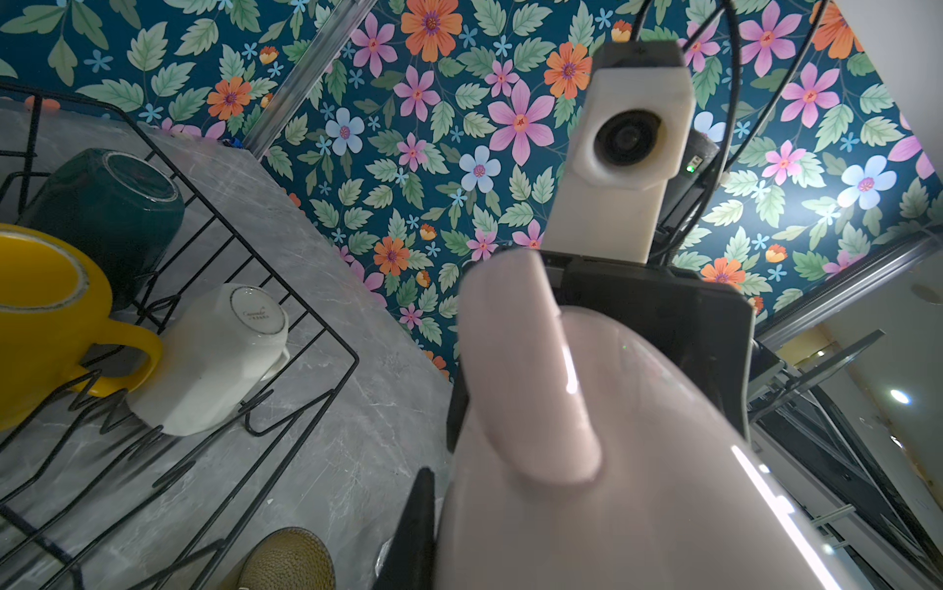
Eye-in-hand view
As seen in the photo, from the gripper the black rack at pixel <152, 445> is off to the left.
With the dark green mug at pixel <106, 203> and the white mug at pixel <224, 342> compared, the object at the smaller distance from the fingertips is the white mug.
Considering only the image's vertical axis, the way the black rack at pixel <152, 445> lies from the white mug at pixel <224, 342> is down.
